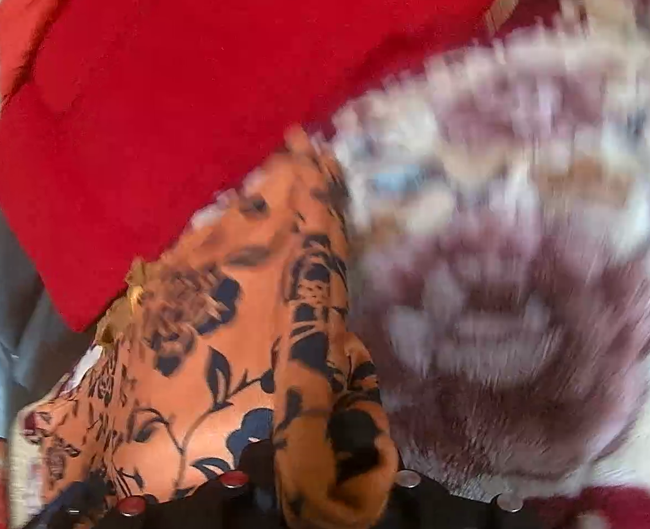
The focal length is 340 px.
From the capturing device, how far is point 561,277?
13.7 centimetres

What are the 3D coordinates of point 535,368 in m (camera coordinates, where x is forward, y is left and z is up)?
(0.122, -0.092, -0.041)

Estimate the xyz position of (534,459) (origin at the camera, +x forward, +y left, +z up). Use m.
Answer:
(0.100, -0.085, -0.074)

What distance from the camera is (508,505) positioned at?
60 mm

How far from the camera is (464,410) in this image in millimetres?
130

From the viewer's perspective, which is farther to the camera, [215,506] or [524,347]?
[524,347]

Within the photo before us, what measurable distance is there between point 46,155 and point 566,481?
676 millimetres

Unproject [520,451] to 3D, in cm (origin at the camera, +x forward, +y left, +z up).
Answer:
(10.6, -8.1, -7.2)

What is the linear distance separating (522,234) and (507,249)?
0.01 metres

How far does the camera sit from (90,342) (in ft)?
1.54

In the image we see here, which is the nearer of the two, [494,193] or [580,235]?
[580,235]

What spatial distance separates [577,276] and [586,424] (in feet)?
0.23

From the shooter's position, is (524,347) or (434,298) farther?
(434,298)

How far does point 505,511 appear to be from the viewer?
58 millimetres

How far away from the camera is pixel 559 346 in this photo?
12.1 cm

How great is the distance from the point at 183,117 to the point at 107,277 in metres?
0.25

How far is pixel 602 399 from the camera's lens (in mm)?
96

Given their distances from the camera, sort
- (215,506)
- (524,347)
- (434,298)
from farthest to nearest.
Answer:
(434,298) > (524,347) > (215,506)

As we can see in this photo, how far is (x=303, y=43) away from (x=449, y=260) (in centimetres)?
30.0

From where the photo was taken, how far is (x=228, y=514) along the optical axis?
6.6cm

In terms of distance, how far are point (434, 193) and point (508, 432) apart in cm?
15.4

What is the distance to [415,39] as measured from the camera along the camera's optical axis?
0.30 m

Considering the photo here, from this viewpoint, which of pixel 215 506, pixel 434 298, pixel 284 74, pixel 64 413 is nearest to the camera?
pixel 215 506
